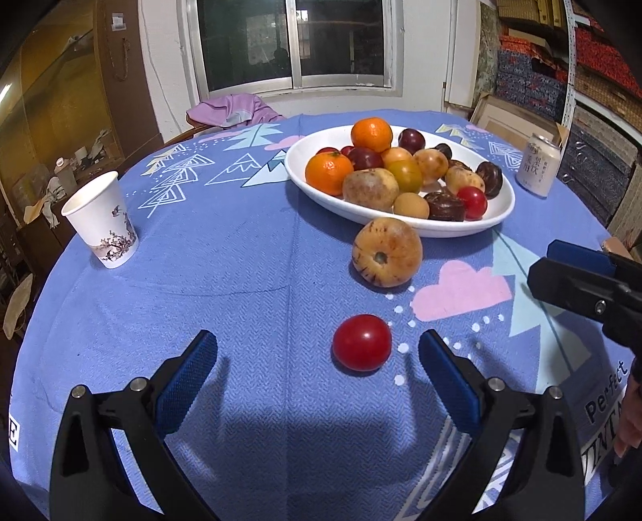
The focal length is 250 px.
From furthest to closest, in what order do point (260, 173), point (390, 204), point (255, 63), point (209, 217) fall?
point (255, 63), point (260, 173), point (209, 217), point (390, 204)

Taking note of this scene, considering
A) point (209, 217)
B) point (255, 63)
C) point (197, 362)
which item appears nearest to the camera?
point (197, 362)

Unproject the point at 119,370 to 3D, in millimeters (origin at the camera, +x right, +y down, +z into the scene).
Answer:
(-141, 76, 121)

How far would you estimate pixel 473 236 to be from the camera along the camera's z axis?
196 millimetres

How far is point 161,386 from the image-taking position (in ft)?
0.209

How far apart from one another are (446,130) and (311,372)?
21.28 inches

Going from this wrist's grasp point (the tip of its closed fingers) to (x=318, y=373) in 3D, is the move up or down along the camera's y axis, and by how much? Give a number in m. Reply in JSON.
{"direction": "down", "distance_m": 0.026}

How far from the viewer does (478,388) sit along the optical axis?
62 millimetres

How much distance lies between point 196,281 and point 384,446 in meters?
0.172

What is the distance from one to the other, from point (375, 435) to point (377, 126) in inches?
10.64

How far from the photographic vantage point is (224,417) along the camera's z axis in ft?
0.359

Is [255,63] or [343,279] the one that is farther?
[255,63]

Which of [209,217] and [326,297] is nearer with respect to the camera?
[326,297]

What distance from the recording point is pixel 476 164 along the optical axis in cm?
26.0

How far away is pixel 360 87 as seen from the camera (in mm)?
1132

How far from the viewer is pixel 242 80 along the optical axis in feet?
3.539

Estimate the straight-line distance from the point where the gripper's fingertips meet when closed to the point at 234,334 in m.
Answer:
0.056

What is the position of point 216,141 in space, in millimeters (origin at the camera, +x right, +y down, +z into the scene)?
(-197, -241, 414)

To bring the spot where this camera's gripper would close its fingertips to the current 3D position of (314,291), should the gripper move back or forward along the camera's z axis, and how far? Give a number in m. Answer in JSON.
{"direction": "forward", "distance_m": 0.037}

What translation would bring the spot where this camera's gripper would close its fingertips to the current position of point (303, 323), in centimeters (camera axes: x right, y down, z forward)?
(-0.9, 0.2, 2.0)

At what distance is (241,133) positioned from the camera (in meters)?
0.431

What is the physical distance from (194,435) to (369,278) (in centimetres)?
14.5

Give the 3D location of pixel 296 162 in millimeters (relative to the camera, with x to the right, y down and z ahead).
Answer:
(-22, -109, 248)

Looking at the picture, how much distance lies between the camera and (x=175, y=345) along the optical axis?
0.461ft

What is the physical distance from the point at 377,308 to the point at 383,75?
1.539 m

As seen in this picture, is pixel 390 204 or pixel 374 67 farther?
pixel 374 67

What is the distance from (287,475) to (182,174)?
39.9 centimetres
